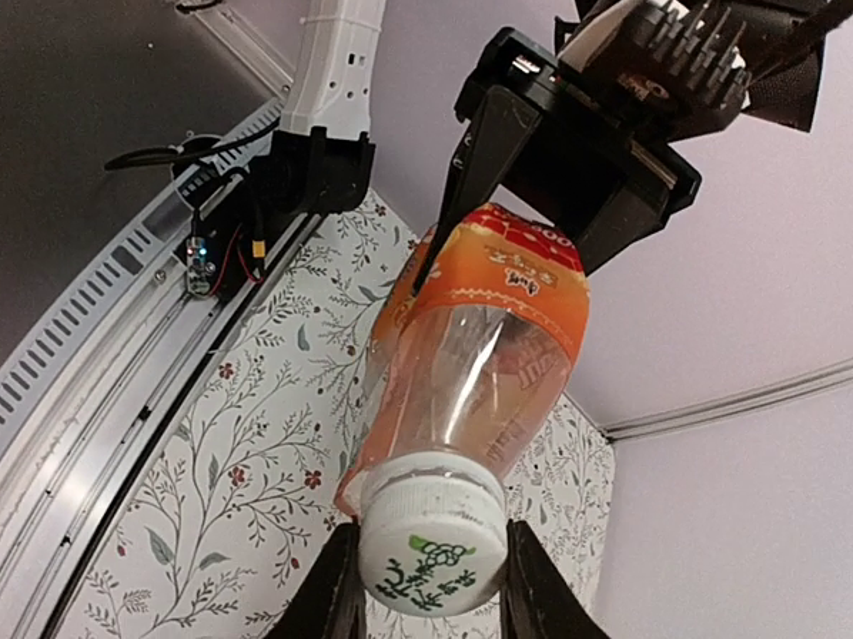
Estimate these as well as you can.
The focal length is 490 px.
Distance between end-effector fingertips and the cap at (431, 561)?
1.7 cm
